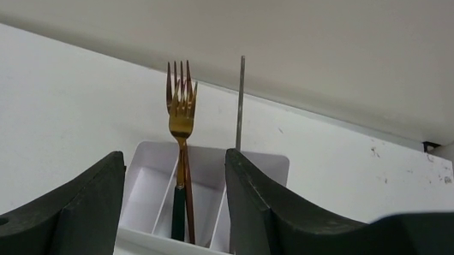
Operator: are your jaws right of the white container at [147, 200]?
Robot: yes
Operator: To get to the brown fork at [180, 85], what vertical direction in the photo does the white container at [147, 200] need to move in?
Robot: up
